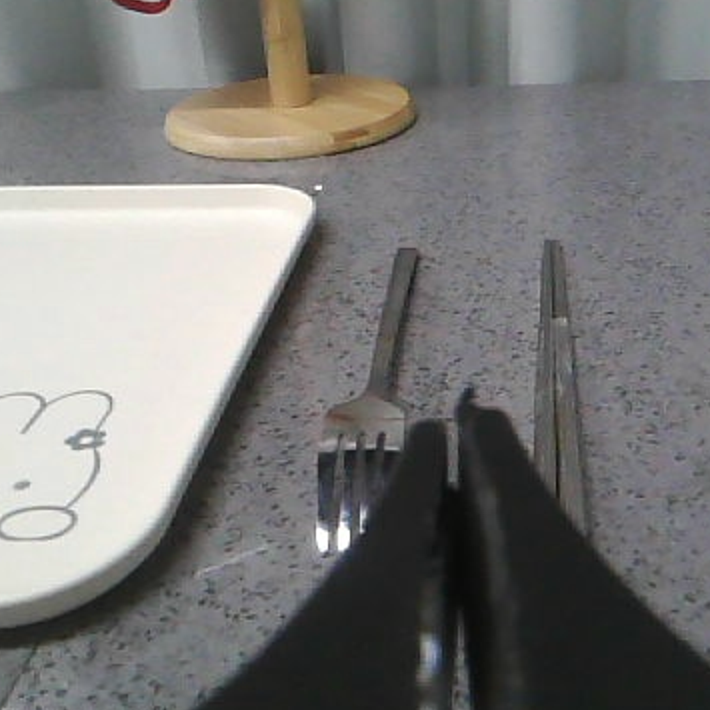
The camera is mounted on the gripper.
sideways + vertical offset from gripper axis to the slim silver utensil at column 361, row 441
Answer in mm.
left by 26mm, down by 80mm
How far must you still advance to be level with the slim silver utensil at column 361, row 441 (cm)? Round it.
roughly 13cm
